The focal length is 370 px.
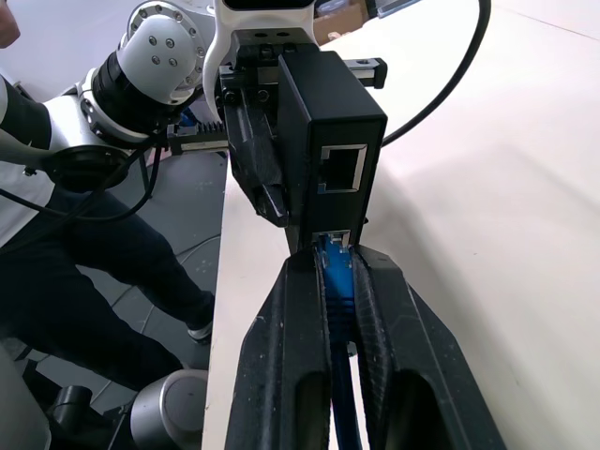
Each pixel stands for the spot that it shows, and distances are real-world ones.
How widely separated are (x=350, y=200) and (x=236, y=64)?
0.314 feet

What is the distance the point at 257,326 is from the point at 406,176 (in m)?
0.26

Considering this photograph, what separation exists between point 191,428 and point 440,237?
0.30m

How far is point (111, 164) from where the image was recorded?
0.29 meters

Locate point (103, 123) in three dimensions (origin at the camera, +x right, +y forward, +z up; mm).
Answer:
(-137, 263, 73)

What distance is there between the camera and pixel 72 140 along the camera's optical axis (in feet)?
0.90

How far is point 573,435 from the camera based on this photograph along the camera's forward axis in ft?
0.50

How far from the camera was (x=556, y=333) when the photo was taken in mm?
182

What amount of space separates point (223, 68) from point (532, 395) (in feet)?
0.68

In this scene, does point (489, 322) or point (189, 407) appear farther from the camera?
point (189, 407)

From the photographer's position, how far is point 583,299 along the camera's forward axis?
0.618ft

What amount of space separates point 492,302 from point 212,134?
6.92 inches

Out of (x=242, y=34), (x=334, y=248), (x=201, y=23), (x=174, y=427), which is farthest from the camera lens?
(x=174, y=427)

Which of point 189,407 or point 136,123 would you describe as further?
point 189,407

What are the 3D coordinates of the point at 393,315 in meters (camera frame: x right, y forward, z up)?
(0.017, 0.065, -0.016)

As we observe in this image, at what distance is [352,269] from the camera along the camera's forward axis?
0.09 metres

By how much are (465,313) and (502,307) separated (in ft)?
0.06

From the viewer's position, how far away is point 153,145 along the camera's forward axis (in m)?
0.29

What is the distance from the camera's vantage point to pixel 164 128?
275 millimetres

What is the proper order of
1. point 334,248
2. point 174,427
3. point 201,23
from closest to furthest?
point 334,248
point 201,23
point 174,427

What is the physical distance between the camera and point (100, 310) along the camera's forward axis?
0.79 metres

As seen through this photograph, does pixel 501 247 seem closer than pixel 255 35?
No

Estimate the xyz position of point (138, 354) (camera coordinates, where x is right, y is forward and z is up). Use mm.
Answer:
(-364, 853, -302)
